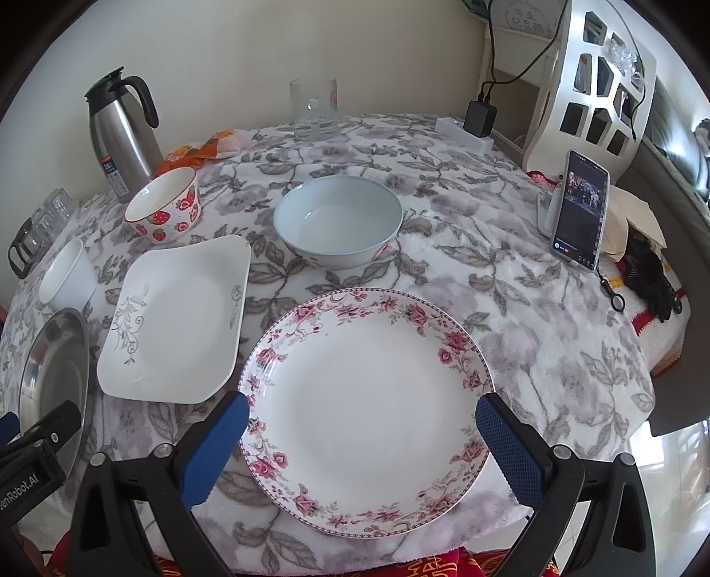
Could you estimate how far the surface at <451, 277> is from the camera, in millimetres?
approximately 256 millimetres
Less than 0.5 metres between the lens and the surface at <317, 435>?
yes
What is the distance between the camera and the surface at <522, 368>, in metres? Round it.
approximately 0.21 metres
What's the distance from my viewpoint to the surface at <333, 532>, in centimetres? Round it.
approximately 13 centimetres
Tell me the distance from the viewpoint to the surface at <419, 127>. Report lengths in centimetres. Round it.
approximately 45 centimetres
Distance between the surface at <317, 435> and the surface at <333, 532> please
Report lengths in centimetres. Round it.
approximately 7 centimetres
